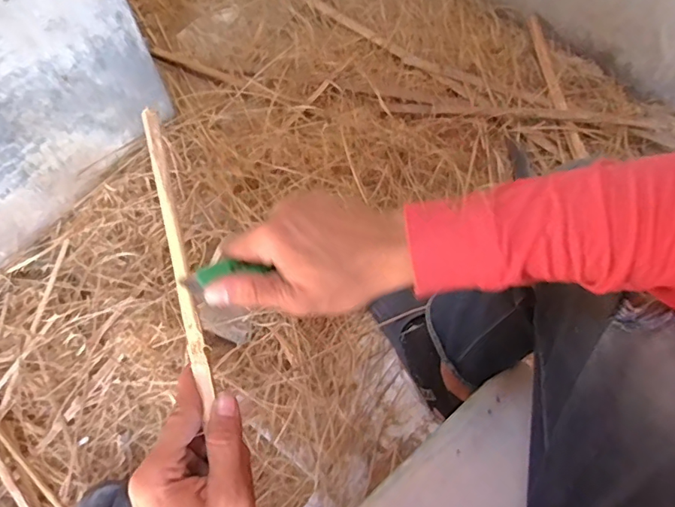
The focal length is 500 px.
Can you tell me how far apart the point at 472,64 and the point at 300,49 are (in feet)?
1.28

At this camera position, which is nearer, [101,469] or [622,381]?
[622,381]

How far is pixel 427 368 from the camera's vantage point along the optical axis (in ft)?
2.62

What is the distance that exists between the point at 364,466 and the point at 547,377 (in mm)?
452

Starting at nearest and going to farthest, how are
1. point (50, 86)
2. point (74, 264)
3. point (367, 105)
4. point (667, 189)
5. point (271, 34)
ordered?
point (667, 189) → point (50, 86) → point (74, 264) → point (367, 105) → point (271, 34)

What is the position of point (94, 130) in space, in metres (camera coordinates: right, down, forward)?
(-0.436, -0.221, 0.893)

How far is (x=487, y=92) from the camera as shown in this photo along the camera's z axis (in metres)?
1.08

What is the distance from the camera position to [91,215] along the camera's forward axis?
952mm

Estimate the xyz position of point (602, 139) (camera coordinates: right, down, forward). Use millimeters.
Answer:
(546, -235, 1026)

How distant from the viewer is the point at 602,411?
421mm

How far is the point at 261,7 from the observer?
125.0 cm

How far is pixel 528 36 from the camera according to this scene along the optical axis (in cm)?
113.6

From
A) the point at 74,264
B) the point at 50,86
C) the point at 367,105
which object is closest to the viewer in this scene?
the point at 50,86

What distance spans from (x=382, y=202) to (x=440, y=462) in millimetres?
522

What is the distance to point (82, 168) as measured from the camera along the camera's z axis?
2.993 feet

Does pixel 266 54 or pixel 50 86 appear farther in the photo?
pixel 266 54

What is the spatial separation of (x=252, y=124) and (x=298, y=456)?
0.65m

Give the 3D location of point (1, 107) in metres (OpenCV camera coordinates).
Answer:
(-0.491, -0.213, 0.726)

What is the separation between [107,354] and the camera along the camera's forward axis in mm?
870

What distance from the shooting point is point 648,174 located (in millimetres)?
328

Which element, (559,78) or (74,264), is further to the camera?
(559,78)

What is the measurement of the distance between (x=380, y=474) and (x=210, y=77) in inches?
35.70

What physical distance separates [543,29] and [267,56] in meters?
0.64
